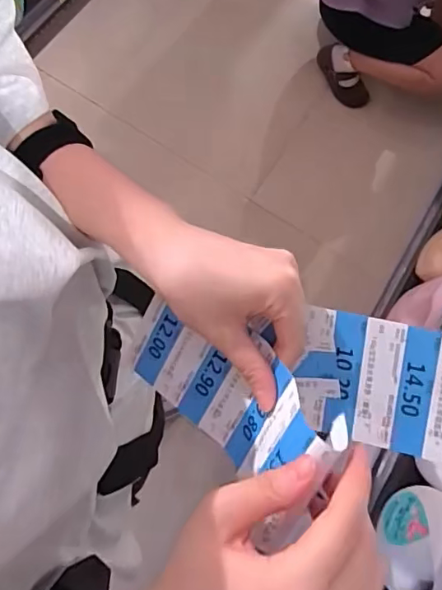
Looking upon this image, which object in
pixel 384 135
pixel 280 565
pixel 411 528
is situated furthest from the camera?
pixel 384 135

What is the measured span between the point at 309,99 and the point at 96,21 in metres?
0.764

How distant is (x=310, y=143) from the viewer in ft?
5.194

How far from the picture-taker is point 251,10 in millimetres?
1552

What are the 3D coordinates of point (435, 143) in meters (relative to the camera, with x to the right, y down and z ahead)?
(0.656, -0.465, 1.474)

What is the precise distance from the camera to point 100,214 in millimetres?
303

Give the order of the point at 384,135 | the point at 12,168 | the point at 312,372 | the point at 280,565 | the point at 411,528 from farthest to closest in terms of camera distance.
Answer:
the point at 384,135
the point at 411,528
the point at 312,372
the point at 12,168
the point at 280,565

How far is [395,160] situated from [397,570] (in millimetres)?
1137

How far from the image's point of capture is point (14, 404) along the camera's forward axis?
0.892ft

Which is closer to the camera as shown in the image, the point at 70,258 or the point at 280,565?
the point at 280,565

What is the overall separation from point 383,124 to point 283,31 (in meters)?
0.453

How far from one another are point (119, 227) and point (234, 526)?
0.547 feet

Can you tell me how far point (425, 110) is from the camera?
146.7 cm

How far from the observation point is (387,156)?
1539 millimetres

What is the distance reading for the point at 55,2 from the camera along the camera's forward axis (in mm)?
1381

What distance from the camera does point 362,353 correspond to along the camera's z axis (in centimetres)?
31.1

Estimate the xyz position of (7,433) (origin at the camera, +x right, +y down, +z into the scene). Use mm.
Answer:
(-107, 66, 268)

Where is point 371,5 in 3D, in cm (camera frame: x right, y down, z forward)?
(41.7, -79.5, 125.2)

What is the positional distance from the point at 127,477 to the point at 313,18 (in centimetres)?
153.9

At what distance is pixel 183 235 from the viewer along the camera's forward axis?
0.302 m

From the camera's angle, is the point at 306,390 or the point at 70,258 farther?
the point at 306,390

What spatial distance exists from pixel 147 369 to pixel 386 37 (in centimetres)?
132.9

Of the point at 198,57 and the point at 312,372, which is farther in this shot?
the point at 198,57
